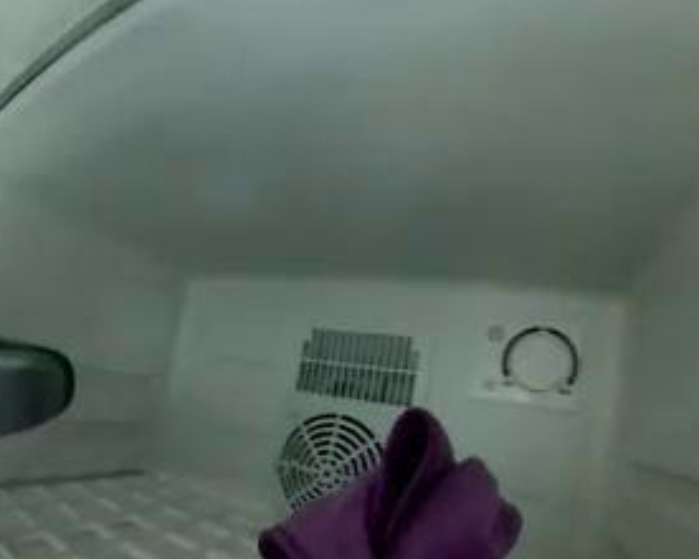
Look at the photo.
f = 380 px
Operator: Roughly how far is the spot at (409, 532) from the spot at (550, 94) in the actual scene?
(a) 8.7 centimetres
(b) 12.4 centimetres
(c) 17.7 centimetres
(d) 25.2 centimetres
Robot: b
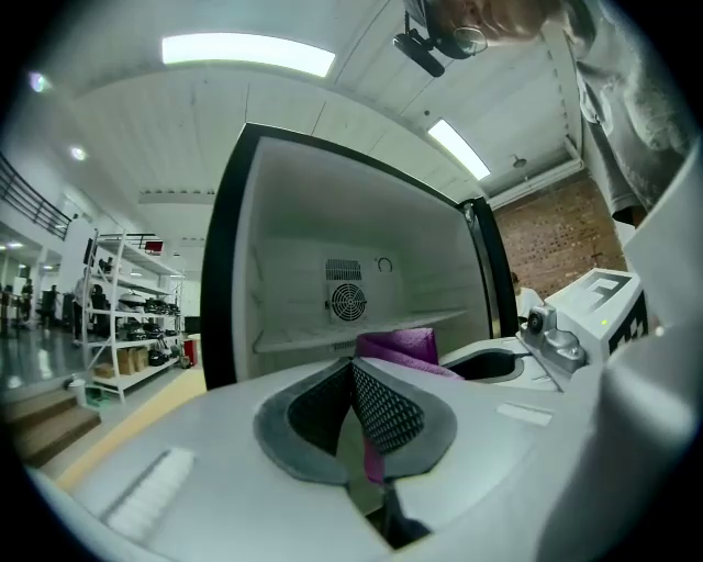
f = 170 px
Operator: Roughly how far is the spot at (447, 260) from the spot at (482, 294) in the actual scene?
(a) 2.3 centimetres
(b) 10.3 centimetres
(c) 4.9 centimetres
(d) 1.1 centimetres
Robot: b
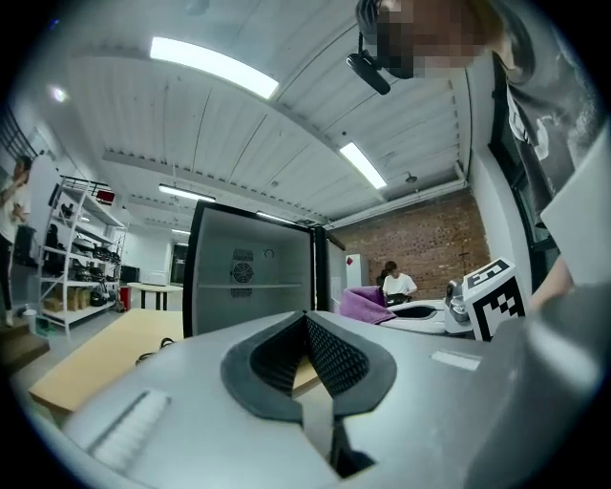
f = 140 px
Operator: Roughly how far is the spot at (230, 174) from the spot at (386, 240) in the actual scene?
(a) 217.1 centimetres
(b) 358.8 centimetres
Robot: b
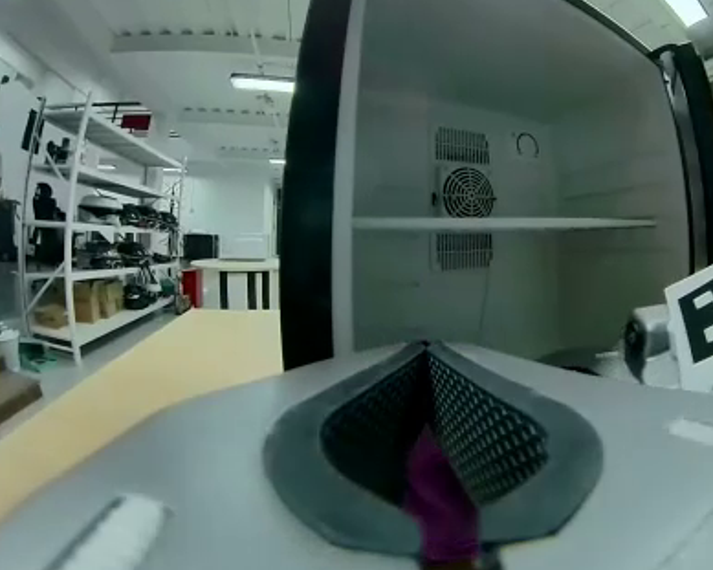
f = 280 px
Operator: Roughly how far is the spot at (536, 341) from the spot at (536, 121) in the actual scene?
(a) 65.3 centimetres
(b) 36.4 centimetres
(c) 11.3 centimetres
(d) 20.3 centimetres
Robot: b
